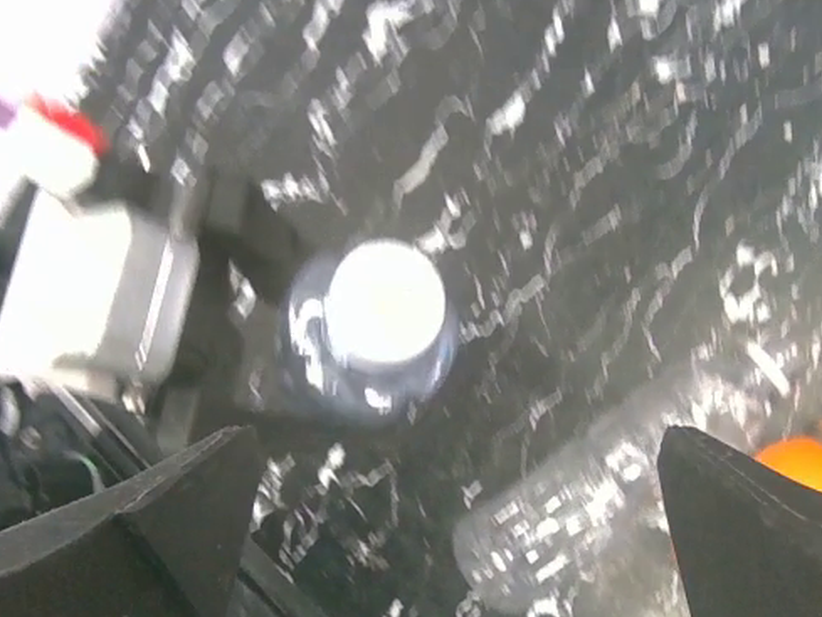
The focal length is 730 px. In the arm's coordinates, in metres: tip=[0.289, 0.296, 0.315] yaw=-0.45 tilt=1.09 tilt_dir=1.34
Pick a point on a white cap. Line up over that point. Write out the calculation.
White cap: at (384, 306)
Spot straight below the gripper: (659, 459)
Gap right in the image: about -0.035 m
Gap up in the image: about 0.038 m
Image right, in the arm's axes = (cos(yaw), sin(yaw)) = (cos(-0.45), sin(-0.45)) = (0.900, -0.435)
Image up, in the arm's axes = (-sin(yaw), cos(yaw)) = (0.435, 0.900)
Move = gap right * image right + gap up * image up = -0.035 * (0.900, -0.435) + 0.038 * (0.435, 0.900) = (-0.015, 0.049) m
Target = tip + move = (0.289, 0.296) + (-0.015, 0.049) = (0.274, 0.345) m
Distance to move = sqrt((-0.015)^2 + 0.049^2) = 0.051 m
Already lined up (within 0.02 m)? 0.051 >= 0.02, so no
